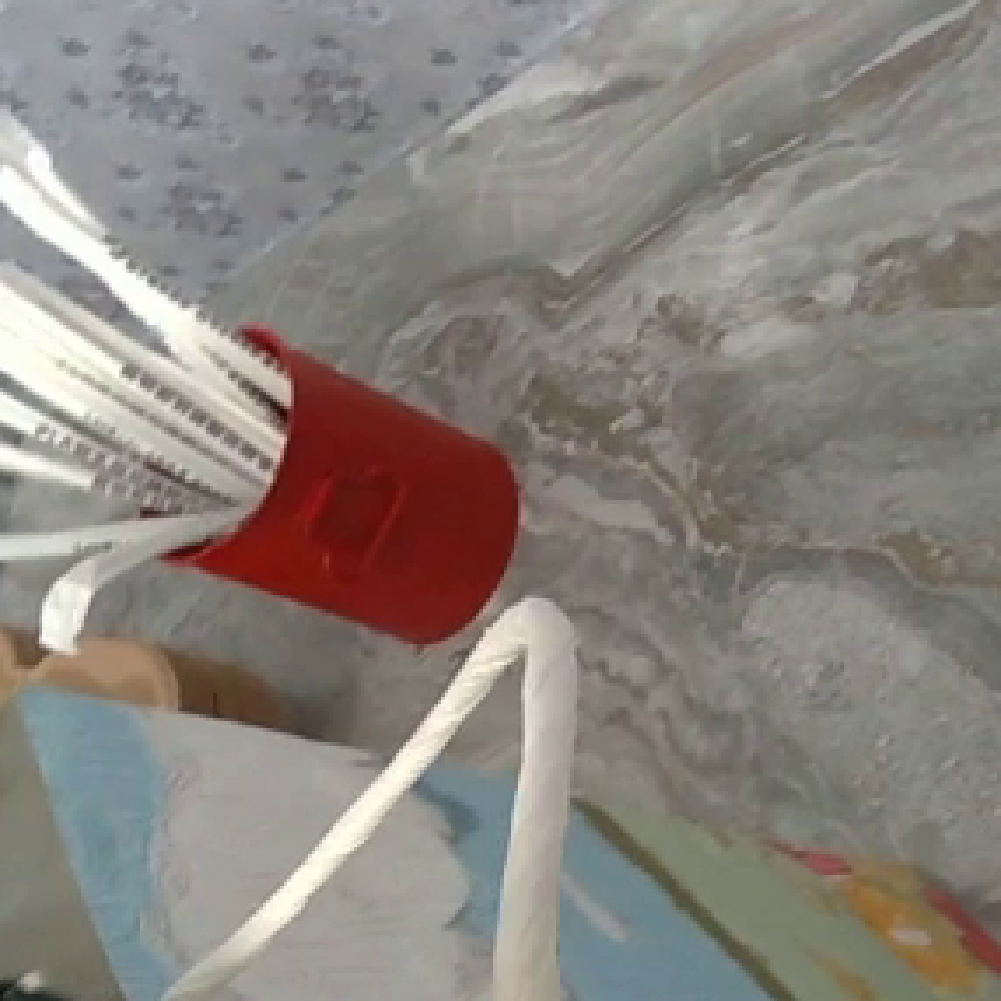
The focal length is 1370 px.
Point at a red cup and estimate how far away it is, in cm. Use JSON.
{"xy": [383, 526], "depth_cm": 50.2}
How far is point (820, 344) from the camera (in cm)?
46.5
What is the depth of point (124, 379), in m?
0.52
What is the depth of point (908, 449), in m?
0.43
